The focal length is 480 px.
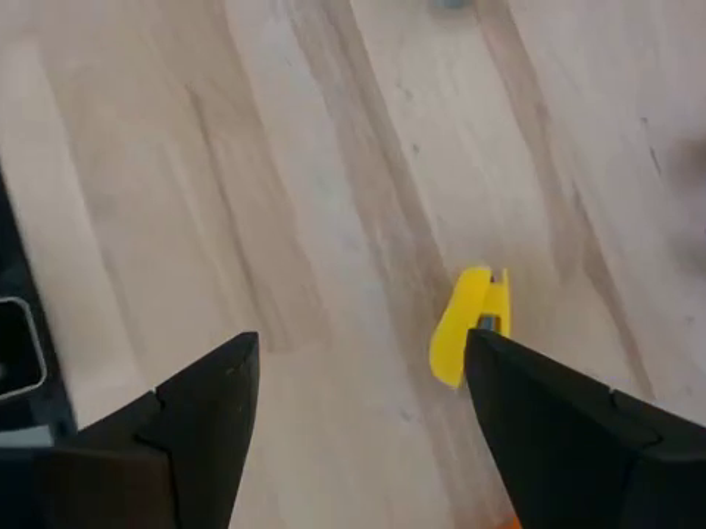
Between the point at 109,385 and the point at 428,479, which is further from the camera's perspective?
the point at 109,385

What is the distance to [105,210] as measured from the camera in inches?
8.04

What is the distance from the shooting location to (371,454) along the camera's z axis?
0.579 ft

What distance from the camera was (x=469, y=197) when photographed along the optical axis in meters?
0.164

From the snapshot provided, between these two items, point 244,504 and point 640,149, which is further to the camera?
point 244,504

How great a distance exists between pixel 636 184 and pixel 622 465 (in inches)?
4.51

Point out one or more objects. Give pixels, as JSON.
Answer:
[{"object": "small yellow staple remover", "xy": [471, 321]}]

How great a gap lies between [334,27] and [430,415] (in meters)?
0.144

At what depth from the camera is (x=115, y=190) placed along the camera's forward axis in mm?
202

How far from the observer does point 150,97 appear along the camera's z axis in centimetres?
19.5

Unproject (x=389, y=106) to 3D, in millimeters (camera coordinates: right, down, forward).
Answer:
(12, -56, 169)

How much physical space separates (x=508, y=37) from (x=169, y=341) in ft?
0.563

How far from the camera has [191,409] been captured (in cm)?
6.6

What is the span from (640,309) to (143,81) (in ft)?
0.669

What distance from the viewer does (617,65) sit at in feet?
0.494

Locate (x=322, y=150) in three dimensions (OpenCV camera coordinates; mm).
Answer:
(-11, -42, 176)

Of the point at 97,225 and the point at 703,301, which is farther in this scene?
the point at 97,225

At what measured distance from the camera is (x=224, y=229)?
18.9cm
